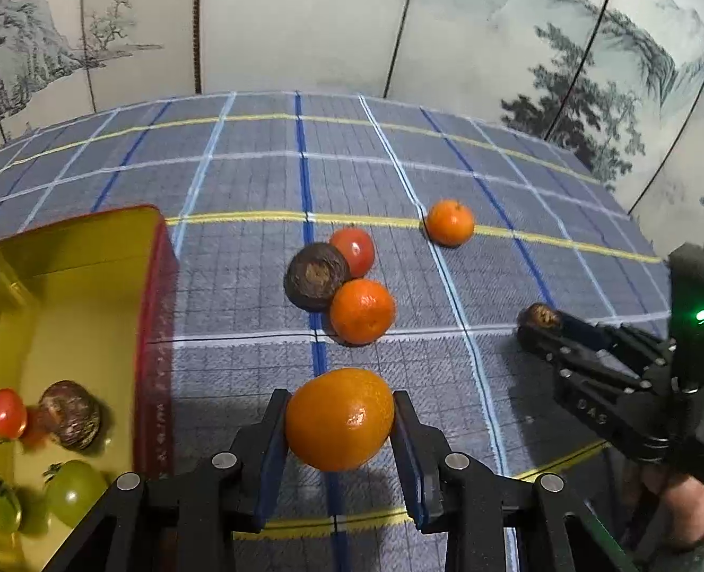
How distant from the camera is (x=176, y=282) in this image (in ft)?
0.646

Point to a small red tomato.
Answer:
(7,414)

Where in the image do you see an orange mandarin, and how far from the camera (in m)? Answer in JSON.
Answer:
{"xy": [339, 420], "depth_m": 0.090}

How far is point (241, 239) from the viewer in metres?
0.235

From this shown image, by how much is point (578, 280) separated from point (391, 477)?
281 mm

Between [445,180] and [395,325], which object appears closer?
[395,325]

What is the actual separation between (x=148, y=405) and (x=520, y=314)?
0.846 feet

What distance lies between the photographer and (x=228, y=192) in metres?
0.267

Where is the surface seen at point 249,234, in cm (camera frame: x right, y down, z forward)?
(-7.8, -4.0, 23.9)

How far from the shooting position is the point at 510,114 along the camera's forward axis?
758 mm

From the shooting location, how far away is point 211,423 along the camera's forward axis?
15.0cm

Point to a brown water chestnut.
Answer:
(71, 415)

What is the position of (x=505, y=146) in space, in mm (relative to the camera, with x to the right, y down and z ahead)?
(262, -241, 477)

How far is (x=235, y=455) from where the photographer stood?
0.073 m

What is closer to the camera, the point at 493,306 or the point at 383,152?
the point at 493,306

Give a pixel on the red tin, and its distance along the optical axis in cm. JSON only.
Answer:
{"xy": [158, 326], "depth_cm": 14.9}

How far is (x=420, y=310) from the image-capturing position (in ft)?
0.727

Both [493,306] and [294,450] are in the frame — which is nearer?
[294,450]

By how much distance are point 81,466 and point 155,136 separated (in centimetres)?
38.0

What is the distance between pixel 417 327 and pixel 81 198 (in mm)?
344

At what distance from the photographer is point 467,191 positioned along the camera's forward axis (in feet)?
1.118
